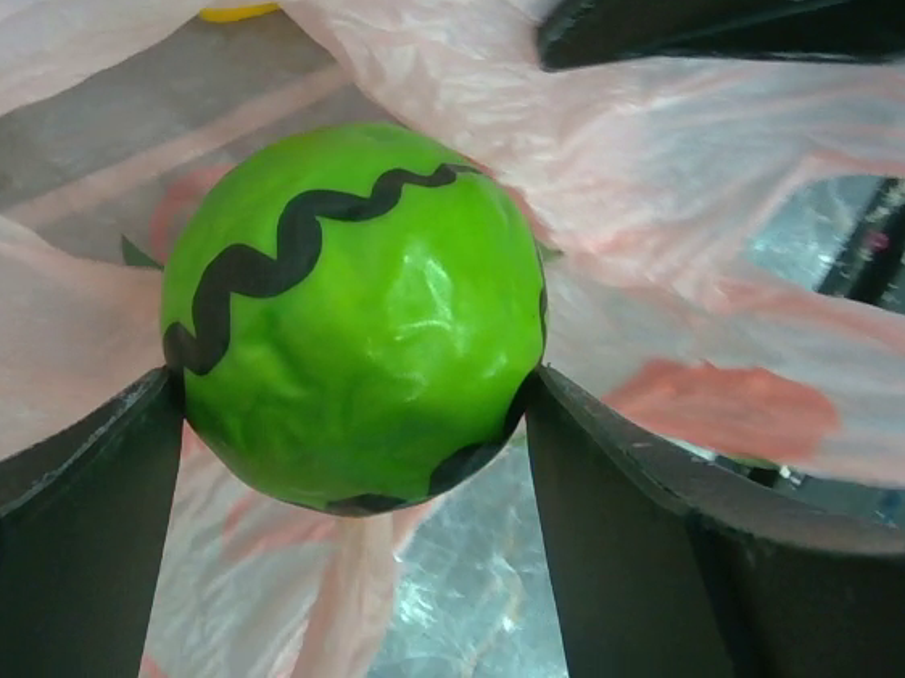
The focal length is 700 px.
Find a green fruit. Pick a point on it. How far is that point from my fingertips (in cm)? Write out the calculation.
Where the fingertips would meet: at (356, 380), depth ≈ 14.9 cm
Green fruit: at (351, 306), depth ≈ 11.3 cm
Forward = object depth - fingertip depth = 11.3 - 14.9 = -3.6 cm
Right of the fingertips ≈ 0.0 cm
Down from the fingertips ≈ -1.6 cm
Distance = √(forward² + right² + down²) = √((-3.6)² + 0.0² + (-1.6)²) = 3.9 cm
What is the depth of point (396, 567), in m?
0.290
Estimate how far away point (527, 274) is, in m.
0.131
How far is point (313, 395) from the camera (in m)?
0.117
